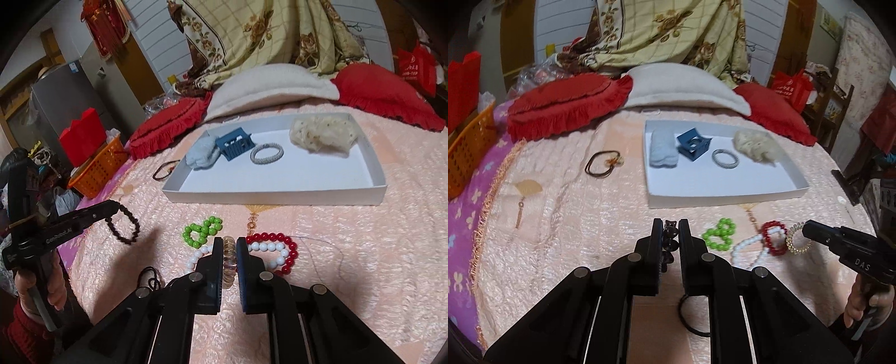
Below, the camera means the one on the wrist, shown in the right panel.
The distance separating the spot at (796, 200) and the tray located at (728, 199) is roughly 19 centimetres.
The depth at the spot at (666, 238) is 12 centimetres.
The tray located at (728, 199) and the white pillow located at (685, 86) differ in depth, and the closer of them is the tray.
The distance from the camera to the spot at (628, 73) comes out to 51 centimetres.
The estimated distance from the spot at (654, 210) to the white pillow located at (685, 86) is 37 centimetres.
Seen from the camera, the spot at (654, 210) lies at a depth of 25 centimetres.
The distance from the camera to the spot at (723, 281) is 6 centimetres.
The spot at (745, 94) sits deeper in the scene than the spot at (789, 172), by 23 centimetres.
